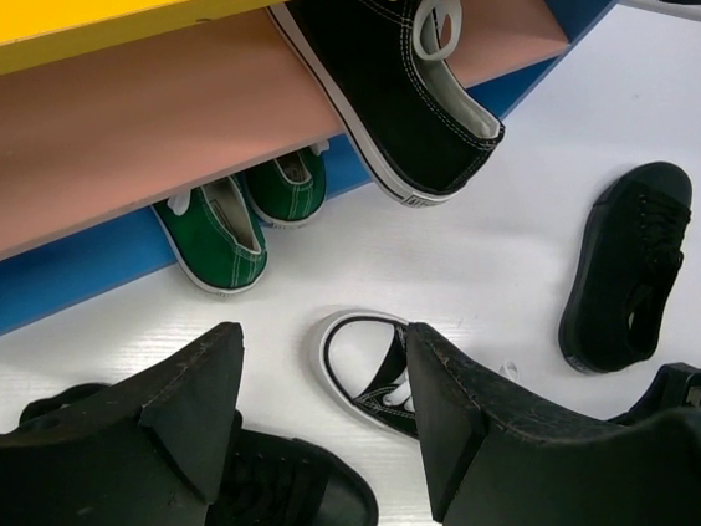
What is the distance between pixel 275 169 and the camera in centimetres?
36.3

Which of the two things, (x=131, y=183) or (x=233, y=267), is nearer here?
(x=131, y=183)

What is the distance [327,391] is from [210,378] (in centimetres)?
29.8

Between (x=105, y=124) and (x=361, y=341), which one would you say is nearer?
(x=105, y=124)

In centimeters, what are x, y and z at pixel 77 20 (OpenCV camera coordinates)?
(-8.4, -7.4, 14.8)

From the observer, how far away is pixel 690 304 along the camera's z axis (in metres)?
0.52

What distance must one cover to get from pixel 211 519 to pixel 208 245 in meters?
0.19

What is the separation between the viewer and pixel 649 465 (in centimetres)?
3.8

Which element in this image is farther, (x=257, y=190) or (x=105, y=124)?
(x=257, y=190)

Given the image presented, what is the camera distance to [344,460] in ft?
1.28

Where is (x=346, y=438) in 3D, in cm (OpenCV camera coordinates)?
(-0.4, 14.5, 39.7)

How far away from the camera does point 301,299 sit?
42.1cm

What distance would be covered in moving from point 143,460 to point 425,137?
0.739ft

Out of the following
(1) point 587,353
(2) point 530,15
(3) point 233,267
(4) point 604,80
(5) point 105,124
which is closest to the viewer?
(5) point 105,124

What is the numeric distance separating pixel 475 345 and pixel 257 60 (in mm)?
301

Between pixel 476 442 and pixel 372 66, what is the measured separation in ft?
0.79

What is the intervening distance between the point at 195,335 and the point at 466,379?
1.093 feet

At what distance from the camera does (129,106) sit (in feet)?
0.93

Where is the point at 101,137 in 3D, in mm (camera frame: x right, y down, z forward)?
(-141, -71, 273)

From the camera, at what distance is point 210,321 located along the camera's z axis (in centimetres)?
39.7

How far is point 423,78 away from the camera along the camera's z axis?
26.3 cm

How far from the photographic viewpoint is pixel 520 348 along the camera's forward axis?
457 millimetres

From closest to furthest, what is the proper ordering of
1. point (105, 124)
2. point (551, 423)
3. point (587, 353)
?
point (551, 423)
point (105, 124)
point (587, 353)
